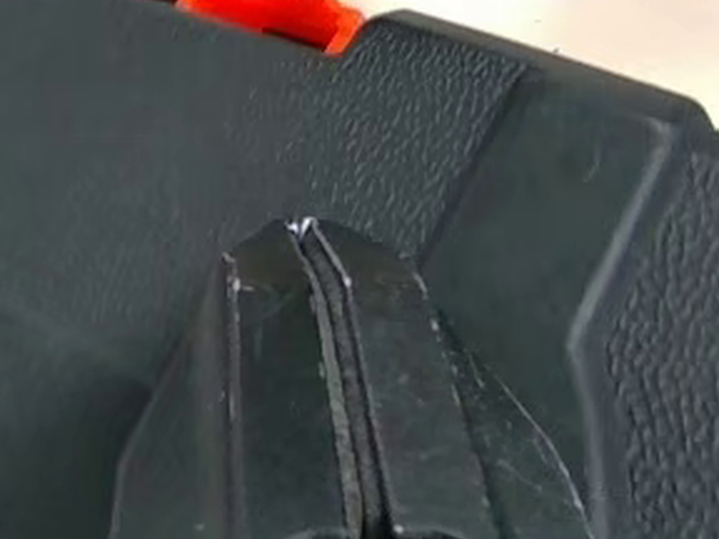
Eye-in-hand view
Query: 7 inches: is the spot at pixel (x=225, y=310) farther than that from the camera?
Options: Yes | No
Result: No
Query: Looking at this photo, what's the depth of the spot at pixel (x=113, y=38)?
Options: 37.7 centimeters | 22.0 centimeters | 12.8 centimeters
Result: 12.8 centimeters
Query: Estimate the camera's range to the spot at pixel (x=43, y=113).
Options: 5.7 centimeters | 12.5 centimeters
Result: 12.5 centimeters
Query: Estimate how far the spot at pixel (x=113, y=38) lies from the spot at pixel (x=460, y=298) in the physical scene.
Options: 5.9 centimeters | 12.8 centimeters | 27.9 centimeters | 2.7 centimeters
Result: 5.9 centimeters
